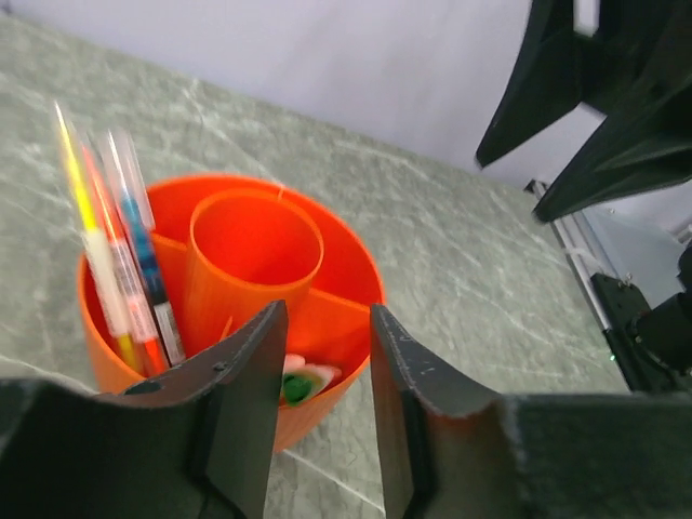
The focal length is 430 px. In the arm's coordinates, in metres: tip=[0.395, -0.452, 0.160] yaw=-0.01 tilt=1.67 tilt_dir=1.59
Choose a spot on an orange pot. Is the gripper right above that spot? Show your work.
Orange pot: pixel (222, 229)
Where the gripper would land: (257, 459)
Gap right in the image: about -0.048 m
Gap up in the image: about 0.073 m
Image right, in the arm's axes = (cos(yaw), sin(yaw)) = (cos(-0.01), sin(-0.01)) = (1.000, -0.010)
Image up, in the arm's axes = (-sin(yaw), cos(yaw)) = (0.010, 1.000)
Move = gap right * image right + gap up * image up = -0.048 * (1.000, -0.010) + 0.073 * (0.010, 1.000) = (-0.047, 0.073) m
New position = tip + move = (0.395, -0.452) + (-0.047, 0.073) = (0.348, -0.379) m
Distance to move = sqrt((-0.047)^2 + 0.073^2) = 0.087 m
Lined up (within 0.02 m)? 0.087 >= 0.02, so no
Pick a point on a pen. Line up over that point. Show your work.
Pen: pixel (97, 249)
Where the gripper would land: (257, 459)
Gap right in the image: about -0.094 m
Gap up in the image: about 0.039 m
Image right, in the arm's axes = (cos(yaw), sin(yaw)) = (cos(-0.01), sin(-0.01)) = (1.000, -0.010)
Image up, in the arm's axes = (-sin(yaw), cos(yaw)) = (0.010, 1.000)
Move = gap right * image right + gap up * image up = -0.094 * (1.000, -0.010) + 0.039 * (0.010, 1.000) = (-0.094, 0.040) m
New position = tip + move = (0.395, -0.452) + (-0.094, 0.040) = (0.301, -0.412) m
Distance to move = sqrt((-0.094)^2 + 0.040^2) = 0.102 m
Lined up already (within 0.02 m)? 0.102 >= 0.02, so no
